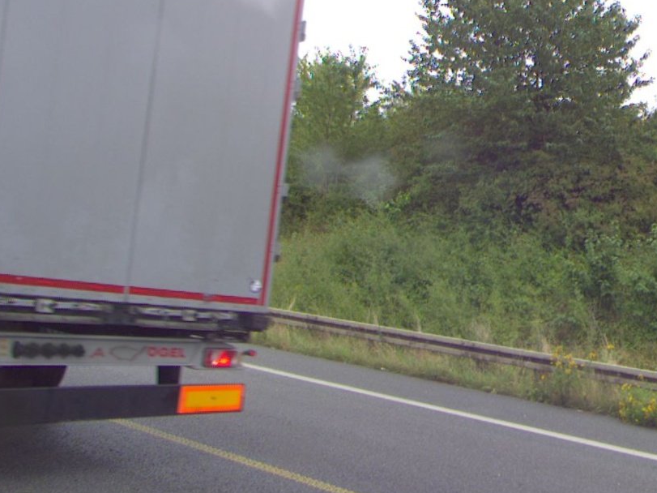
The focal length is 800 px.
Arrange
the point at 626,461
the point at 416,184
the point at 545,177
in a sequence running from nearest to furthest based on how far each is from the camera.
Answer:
the point at 626,461
the point at 545,177
the point at 416,184

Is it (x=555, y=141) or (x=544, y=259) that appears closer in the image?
(x=544, y=259)

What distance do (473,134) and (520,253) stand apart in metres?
6.56

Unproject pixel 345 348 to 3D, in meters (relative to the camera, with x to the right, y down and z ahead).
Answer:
(0.37, 1.96, 16.20)

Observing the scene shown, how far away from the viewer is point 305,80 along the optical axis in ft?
19.8

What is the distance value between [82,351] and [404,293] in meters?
13.5

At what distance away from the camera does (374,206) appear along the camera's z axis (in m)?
25.1

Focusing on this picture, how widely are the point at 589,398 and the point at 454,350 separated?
3198 mm

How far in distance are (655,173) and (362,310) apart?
8.78 meters

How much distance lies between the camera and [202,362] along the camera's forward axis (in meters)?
5.94

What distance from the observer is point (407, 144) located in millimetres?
25748

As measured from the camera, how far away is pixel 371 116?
28.8 m

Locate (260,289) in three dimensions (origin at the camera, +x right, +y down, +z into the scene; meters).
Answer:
(-0.47, 0.30, 6.12)

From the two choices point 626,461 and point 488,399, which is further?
point 488,399

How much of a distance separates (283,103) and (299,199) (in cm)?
69

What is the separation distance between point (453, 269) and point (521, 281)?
1.73 m

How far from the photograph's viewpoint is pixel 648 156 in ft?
69.3

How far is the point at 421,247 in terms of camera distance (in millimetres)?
20830

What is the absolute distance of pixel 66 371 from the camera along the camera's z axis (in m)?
5.17

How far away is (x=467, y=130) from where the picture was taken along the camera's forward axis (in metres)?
23.0

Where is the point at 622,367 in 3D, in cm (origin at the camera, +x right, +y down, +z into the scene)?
(576, 228, 1492)

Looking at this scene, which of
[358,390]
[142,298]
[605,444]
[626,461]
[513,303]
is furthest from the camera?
[513,303]

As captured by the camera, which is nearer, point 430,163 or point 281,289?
point 281,289
